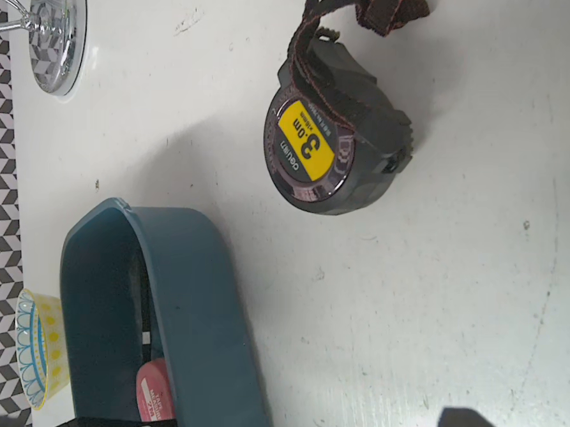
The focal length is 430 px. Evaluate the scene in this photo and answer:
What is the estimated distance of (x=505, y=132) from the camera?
0.169 meters

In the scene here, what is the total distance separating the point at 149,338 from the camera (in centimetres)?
33.0

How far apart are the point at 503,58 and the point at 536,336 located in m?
0.091

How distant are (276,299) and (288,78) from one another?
0.386ft

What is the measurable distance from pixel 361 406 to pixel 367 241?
7.2 centimetres

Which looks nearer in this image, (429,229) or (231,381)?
(429,229)

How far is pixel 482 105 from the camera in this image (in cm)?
17.3

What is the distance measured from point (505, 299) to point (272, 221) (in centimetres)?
11.0

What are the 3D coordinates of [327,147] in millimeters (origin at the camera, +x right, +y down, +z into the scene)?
(15, -24, 170)

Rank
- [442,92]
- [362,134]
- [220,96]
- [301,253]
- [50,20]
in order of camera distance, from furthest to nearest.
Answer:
1. [50,20]
2. [220,96]
3. [301,253]
4. [442,92]
5. [362,134]

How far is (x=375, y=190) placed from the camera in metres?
0.181

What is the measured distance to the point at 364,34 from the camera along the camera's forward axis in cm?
19.9

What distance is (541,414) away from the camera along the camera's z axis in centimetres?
17.0

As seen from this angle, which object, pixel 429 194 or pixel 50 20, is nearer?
pixel 429 194

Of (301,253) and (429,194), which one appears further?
(301,253)

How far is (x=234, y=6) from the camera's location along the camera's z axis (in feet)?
0.826

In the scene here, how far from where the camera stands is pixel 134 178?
1.123 feet

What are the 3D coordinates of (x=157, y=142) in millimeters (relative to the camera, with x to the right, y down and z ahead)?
(-99, -51, 315)

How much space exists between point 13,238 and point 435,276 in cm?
67.5

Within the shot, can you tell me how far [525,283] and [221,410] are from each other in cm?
14.4

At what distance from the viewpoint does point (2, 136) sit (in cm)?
61.9

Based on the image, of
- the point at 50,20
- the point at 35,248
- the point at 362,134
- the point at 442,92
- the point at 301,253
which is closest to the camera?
the point at 362,134

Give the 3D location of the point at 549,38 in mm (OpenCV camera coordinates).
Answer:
(85, -55, 159)
